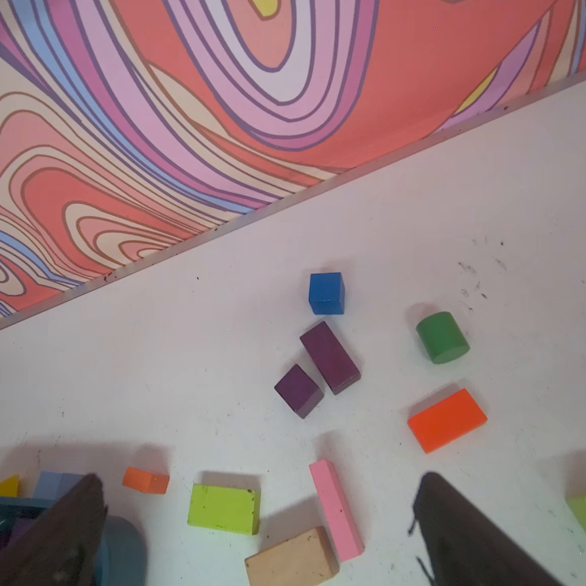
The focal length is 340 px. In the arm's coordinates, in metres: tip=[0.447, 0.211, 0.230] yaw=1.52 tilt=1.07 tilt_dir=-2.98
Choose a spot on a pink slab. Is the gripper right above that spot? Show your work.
Pink slab: at (348, 543)
Spot straight below the gripper: (358, 518)
Error right in the image ≈ -0.005 m
Error up in the image ≈ -0.014 m
Image right, in the arm's axes = (cos(yaw), sin(yaw)) = (cos(1.52), sin(1.52)) = (0.051, 0.999)
Image up, in the arm's axes = (-sin(yaw), cos(yaw)) = (-0.999, 0.051)
Move = error right × image right + error up × image up = -0.005 × (0.051, 0.999) + (-0.014) × (-0.999, 0.051) = (0.014, -0.006) m
Goal = tip + move = (0.447, 0.211) + (0.014, -0.006) = (0.461, 0.205) m
Length of the move = √(0.014² + (-0.006)²) = 0.015 m
Lined up (within 0.02 m)? 0.015 < 0.02, so yes
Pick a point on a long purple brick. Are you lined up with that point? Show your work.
Long purple brick: at (338, 369)
Spot straight below the gripper: (358, 518)
Error right in the image ≈ 0.000 m
Error up in the image ≈ 0.108 m
Image right, in the arm's axes = (cos(yaw), sin(yaw)) = (cos(1.52), sin(1.52)) = (0.051, 0.999)
Image up, in the arm's axes = (-sin(yaw), cos(yaw)) = (-0.999, 0.051)
Move = error right × image right + error up × image up = 0.000 × (0.051, 0.999) + 0.108 × (-0.999, 0.051) = (-0.108, 0.006) m
Goal = tip + move = (0.447, 0.211) + (-0.108, 0.006) = (0.339, 0.217) m
Length of the move = √((-0.108)² + 0.006²) = 0.108 m
Lined up (within 0.02 m)? 0.108 ≥ 0.02, so no
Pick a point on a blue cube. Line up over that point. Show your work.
Blue cube: at (325, 282)
Spot straight below the gripper: (358, 518)
Error right in the image ≈ -0.002 m
Error up in the image ≈ 0.186 m
Image right, in the arm's axes = (cos(yaw), sin(yaw)) = (cos(1.52), sin(1.52)) = (0.051, 0.999)
Image up, in the arm's axes = (-sin(yaw), cos(yaw)) = (-0.999, 0.051)
Move = error right × image right + error up × image up = -0.002 × (0.051, 0.999) + 0.186 × (-0.999, 0.051) = (-0.186, 0.007) m
Goal = tip + move = (0.447, 0.211) + (-0.186, 0.007) = (0.261, 0.218) m
Length of the move = √((-0.186)² + 0.007²) = 0.186 m
Already lined up (within 0.02 m)? 0.186 ≥ 0.02, so no
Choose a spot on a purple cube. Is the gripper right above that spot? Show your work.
Purple cube: at (301, 393)
Spot straight below the gripper: (358, 518)
Error right in the image ≈ -0.033 m
Error up in the image ≈ 0.087 m
Image right, in the arm's axes = (cos(yaw), sin(yaw)) = (cos(1.52), sin(1.52)) = (0.051, 0.999)
Image up, in the arm's axes = (-sin(yaw), cos(yaw)) = (-0.999, 0.051)
Move = error right × image right + error up × image up = -0.033 × (0.051, 0.999) + 0.087 × (-0.999, 0.051) = (-0.089, -0.029) m
Goal = tip + move = (0.447, 0.211) + (-0.089, -0.029) = (0.358, 0.182) m
Length of the move = √((-0.089)² + (-0.029)²) = 0.094 m
Lined up (within 0.02 m)? 0.094 ≥ 0.02, so no
